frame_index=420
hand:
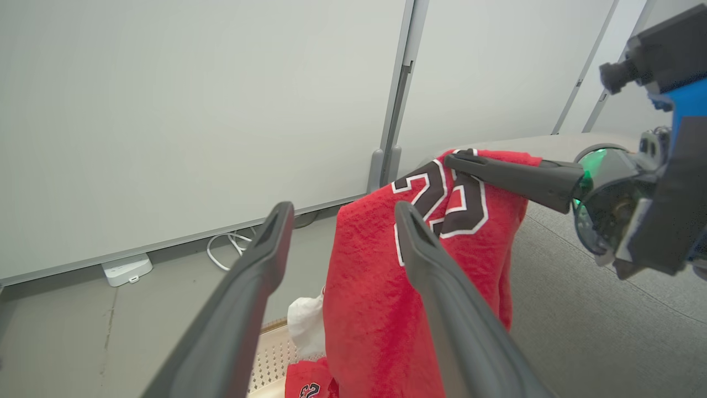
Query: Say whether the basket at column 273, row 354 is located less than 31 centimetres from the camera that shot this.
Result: No
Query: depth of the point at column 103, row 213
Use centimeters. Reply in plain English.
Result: Depth: 54.7 centimetres.
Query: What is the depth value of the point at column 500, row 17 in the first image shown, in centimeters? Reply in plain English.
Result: It's about 81.9 centimetres away.
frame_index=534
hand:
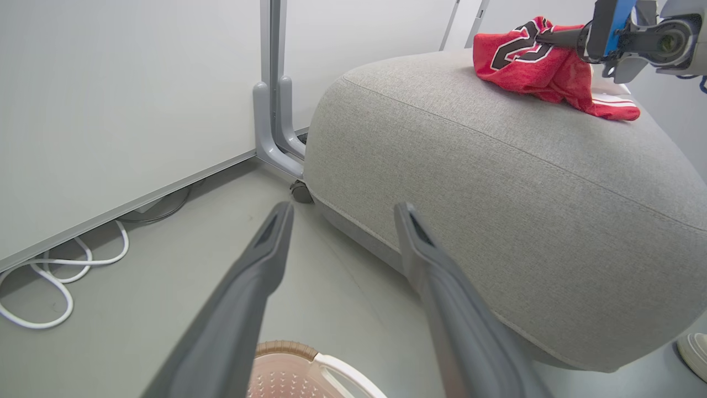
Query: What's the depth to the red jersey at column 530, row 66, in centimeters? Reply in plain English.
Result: Close to 32.9 centimetres.
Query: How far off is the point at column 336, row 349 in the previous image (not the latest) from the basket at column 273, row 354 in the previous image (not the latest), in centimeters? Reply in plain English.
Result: Best guess: 27.8 centimetres.
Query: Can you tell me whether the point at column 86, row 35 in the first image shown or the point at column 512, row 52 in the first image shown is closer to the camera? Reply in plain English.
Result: Pretty sure it's the point at column 86, row 35 in the first image shown.
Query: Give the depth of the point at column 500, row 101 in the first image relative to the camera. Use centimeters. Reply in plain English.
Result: The camera is 103.8 centimetres from the point at column 500, row 101 in the first image.
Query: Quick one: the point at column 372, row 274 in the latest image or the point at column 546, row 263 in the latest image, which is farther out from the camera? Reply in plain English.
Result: The point at column 372, row 274 in the latest image is further away.
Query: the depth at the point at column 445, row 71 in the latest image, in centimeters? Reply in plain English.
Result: Roughly 42.2 centimetres from the viewpoint.
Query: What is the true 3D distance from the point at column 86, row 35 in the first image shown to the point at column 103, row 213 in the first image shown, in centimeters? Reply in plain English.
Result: Somewhere around 34.3 centimetres.
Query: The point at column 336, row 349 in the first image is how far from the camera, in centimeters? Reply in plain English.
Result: It's roughly 22.5 centimetres from the lens.
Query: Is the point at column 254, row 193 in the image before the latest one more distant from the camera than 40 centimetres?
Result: Yes
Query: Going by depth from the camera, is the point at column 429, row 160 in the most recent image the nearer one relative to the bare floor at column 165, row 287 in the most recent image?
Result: Yes
